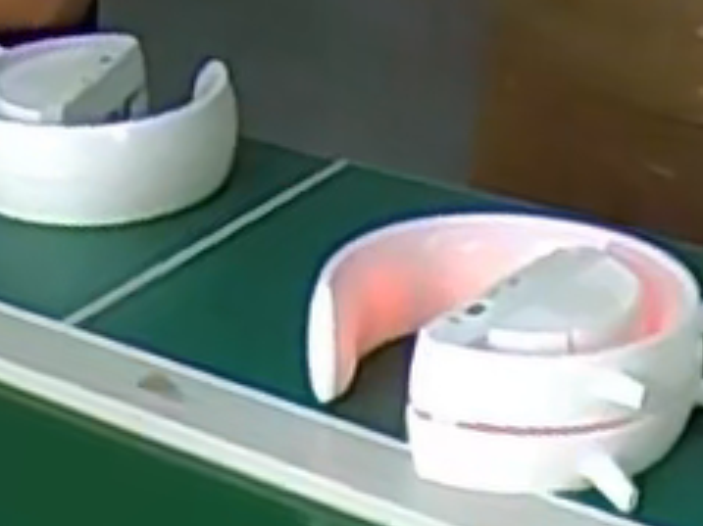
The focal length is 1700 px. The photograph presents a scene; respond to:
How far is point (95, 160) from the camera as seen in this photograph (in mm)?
894

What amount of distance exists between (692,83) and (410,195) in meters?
1.424

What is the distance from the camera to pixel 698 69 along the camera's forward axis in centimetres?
234.6

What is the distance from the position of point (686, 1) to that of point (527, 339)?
1727 millimetres

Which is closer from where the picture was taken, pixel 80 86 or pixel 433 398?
pixel 433 398

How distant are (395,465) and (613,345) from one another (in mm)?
99

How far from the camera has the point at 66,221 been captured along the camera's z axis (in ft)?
2.973

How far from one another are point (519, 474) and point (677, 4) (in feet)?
5.719

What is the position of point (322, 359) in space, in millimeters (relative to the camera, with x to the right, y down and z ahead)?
(-12, 40, 705)

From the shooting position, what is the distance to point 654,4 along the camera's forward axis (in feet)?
7.665

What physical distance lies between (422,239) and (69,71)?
0.299 meters

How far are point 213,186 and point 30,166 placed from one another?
105 millimetres

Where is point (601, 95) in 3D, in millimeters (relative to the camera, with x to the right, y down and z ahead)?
(344, -231, 2410)

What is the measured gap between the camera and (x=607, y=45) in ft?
7.821

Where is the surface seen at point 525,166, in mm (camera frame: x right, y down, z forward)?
(249, -139, 2497)

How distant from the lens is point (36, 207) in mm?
905

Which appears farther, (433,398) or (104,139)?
(104,139)

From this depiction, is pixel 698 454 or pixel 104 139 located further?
pixel 104 139

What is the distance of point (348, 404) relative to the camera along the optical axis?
2.396 ft

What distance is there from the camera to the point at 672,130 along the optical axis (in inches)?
93.64

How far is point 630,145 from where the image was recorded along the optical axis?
2410 mm
